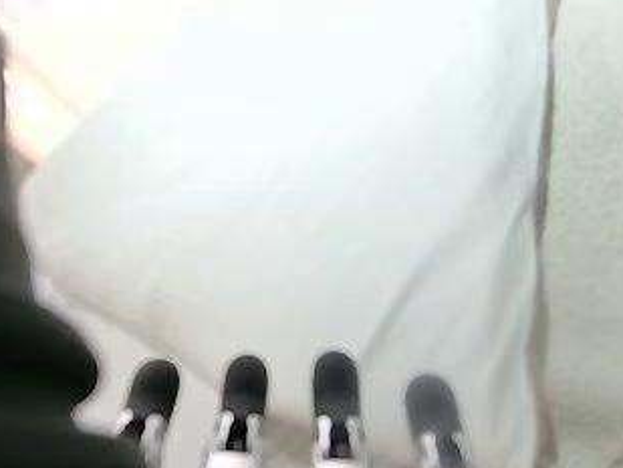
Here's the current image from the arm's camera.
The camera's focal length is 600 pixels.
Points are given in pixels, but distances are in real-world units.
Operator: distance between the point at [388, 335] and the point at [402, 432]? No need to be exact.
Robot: 7 cm.
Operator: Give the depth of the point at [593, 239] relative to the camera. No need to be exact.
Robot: 49 cm.
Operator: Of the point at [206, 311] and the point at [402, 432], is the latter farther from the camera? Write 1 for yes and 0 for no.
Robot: 0
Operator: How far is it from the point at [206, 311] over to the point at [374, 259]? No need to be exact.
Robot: 18 cm.
